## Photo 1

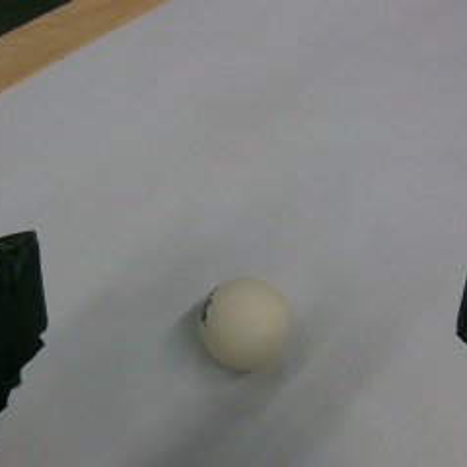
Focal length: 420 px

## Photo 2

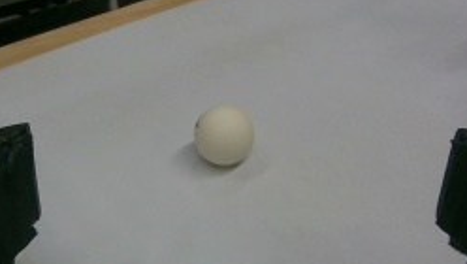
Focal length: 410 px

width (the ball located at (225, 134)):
3.8 cm
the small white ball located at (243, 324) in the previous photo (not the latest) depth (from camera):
16.9 cm
